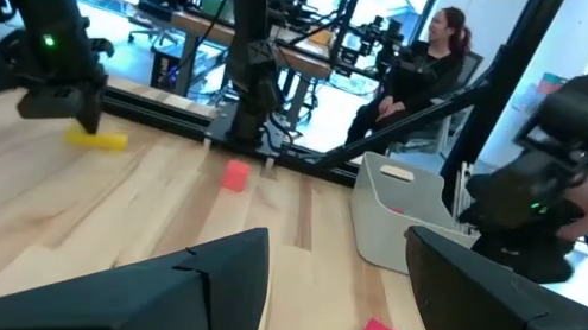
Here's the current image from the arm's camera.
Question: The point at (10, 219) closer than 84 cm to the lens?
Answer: Yes.

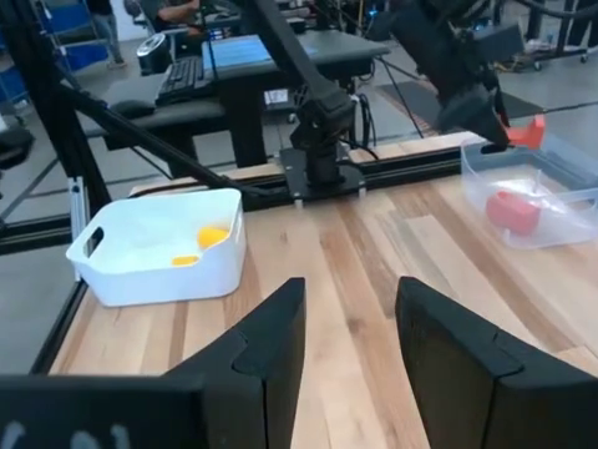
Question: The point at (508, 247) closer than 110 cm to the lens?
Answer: Yes.

